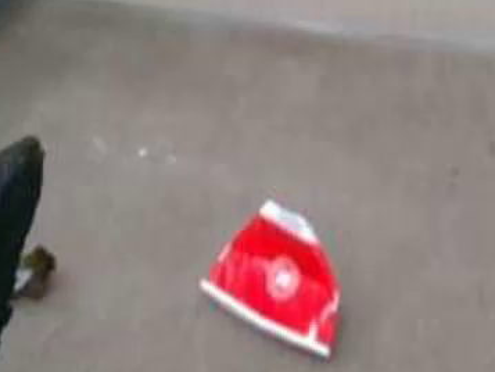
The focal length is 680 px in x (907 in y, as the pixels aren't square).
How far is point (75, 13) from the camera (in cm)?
138.1
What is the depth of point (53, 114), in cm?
105.8
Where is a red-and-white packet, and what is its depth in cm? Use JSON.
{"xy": [273, 279], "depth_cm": 75.1}
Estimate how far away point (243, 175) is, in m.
0.946
